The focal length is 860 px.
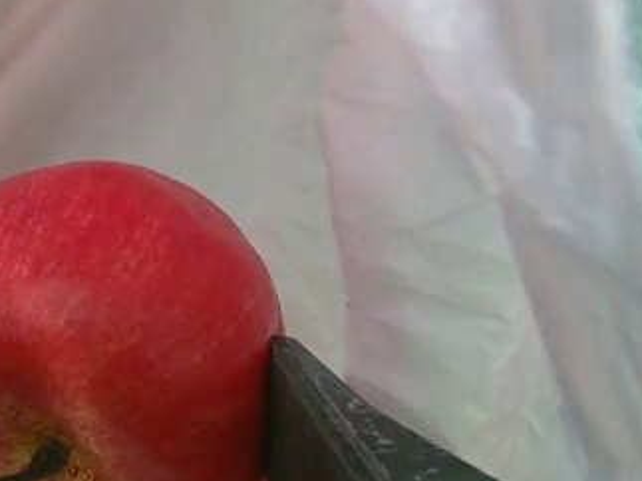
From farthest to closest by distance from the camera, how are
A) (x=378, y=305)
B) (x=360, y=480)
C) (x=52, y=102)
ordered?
1. (x=378, y=305)
2. (x=52, y=102)
3. (x=360, y=480)

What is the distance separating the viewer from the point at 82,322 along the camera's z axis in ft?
0.39

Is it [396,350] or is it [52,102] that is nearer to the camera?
[52,102]

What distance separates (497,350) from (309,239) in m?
0.07

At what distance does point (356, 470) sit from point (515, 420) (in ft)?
0.69

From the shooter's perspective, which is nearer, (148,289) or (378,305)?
(148,289)

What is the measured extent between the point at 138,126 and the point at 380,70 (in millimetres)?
78

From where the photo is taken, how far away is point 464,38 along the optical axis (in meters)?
0.29

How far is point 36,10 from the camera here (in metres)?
0.26

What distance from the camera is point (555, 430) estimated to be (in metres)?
0.30

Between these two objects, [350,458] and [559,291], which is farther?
[559,291]

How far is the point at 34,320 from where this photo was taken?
11.6 centimetres

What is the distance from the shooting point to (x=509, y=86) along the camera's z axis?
290 millimetres

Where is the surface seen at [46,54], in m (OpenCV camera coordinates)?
(-0.087, -0.059, 0.262)

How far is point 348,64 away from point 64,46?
0.09 metres

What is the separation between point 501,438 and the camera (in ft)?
0.96

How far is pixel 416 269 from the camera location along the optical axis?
0.29m

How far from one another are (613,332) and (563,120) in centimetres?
6.9

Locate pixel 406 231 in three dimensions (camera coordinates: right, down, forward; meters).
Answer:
(0.025, -0.003, 0.285)

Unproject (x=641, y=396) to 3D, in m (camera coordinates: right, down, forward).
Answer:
(0.099, 0.050, 0.301)

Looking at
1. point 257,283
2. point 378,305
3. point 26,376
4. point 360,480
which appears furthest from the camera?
point 378,305

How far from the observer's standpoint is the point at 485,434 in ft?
0.96
